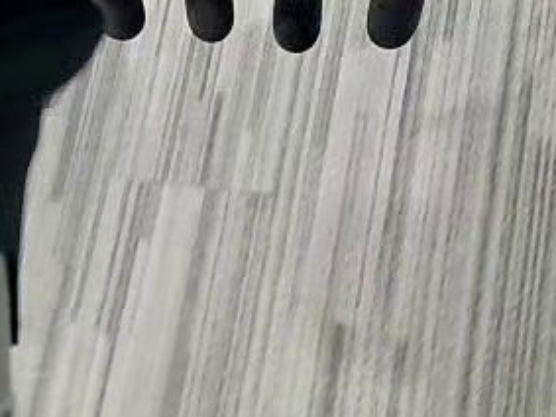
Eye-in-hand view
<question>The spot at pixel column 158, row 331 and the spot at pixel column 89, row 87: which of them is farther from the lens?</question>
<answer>The spot at pixel column 89, row 87</answer>
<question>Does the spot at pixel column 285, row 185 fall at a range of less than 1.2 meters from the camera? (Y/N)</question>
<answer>Y</answer>
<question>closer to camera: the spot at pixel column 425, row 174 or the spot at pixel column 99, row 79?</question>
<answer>The spot at pixel column 425, row 174</answer>
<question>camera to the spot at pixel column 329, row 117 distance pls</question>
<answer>0.727 meters</answer>
